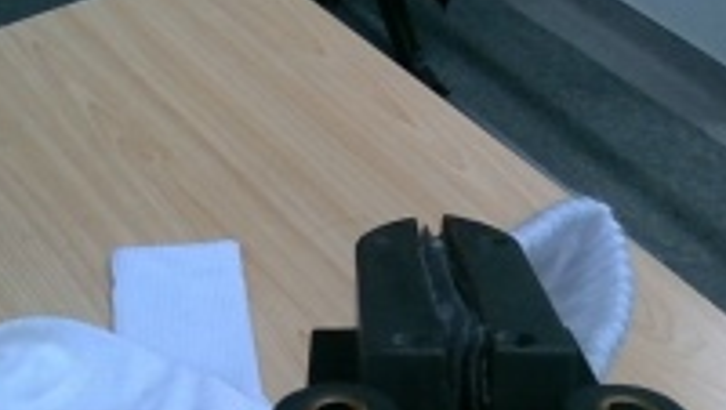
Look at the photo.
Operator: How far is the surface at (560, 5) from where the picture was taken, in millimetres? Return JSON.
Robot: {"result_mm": 1946}
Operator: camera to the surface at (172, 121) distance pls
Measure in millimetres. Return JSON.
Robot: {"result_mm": 516}
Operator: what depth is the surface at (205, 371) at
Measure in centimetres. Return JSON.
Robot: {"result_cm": 39.1}
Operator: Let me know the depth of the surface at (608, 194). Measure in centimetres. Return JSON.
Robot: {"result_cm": 152.7}
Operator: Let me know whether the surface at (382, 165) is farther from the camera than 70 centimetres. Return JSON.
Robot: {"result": false}
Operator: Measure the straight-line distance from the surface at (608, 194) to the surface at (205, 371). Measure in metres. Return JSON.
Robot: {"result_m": 1.267}
